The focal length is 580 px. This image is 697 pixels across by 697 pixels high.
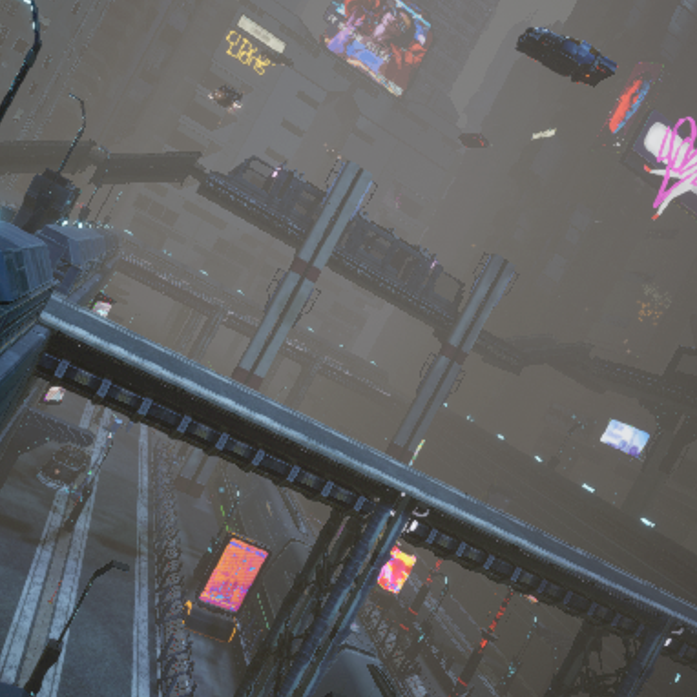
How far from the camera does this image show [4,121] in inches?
2056

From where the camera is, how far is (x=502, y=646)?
161 feet

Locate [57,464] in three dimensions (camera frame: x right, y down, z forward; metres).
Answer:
(-17.50, 6.85, 33.71)

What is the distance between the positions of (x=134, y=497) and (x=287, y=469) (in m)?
22.4

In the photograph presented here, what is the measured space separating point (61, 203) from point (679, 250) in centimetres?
6910

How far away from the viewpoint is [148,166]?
127 feet

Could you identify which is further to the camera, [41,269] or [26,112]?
[26,112]

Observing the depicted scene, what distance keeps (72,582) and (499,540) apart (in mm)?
18660

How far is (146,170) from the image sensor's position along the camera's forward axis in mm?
38676

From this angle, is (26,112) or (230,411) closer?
(230,411)

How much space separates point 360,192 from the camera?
42498 millimetres

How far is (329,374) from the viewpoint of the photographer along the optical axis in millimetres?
73576

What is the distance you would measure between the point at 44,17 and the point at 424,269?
44062 mm

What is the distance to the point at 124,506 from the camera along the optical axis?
35.7 m

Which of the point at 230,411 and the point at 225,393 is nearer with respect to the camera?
the point at 230,411

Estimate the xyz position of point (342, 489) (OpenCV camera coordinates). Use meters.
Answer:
(-0.36, 4.72, 20.31)

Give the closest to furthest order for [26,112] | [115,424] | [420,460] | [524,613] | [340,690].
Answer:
[340,690] < [115,424] < [524,613] < [26,112] < [420,460]

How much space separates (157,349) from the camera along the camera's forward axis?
66.6ft

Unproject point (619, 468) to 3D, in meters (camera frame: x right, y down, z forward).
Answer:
(27.77, 12.15, 65.75)

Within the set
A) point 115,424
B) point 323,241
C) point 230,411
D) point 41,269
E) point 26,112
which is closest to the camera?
point 41,269

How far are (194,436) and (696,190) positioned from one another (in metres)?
68.2

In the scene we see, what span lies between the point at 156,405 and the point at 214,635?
16.0 m

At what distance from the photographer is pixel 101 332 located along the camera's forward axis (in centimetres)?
1780
